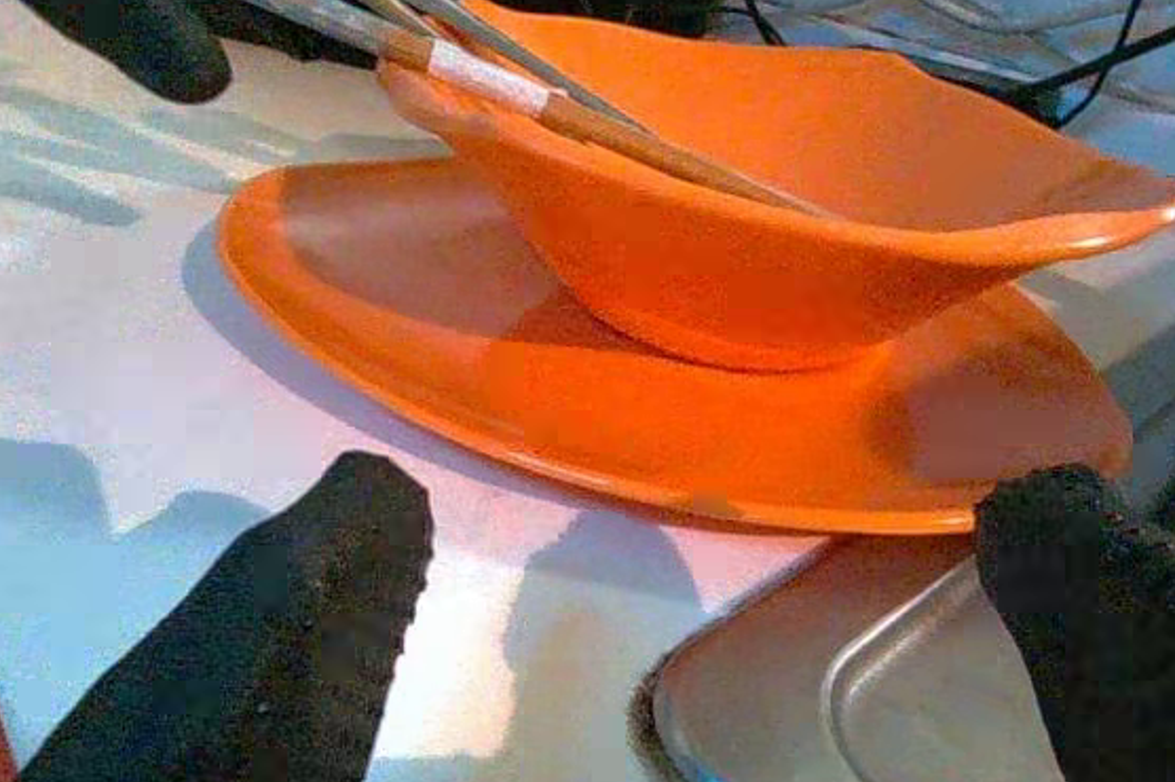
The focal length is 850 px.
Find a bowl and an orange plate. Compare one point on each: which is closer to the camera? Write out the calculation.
Bowl: at (958, 195), depth ≈ 24.9 cm
Orange plate: at (398, 273), depth ≈ 22.0 cm
Comparison: 22.0 < 24.9
Closer: orange plate
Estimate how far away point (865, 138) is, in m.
0.272
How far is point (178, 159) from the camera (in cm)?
29.1
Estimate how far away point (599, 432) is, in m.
0.182
